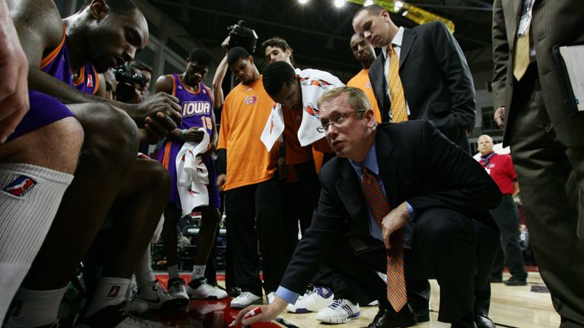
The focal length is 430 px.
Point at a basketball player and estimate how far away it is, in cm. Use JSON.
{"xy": [167, 156], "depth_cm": 329.3}
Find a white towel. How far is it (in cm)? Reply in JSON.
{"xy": [192, 175], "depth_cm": 316.1}
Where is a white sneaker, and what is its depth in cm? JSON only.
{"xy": [158, 298], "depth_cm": 230.7}
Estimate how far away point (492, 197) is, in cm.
192.4
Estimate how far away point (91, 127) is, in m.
1.472
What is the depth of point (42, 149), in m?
1.223
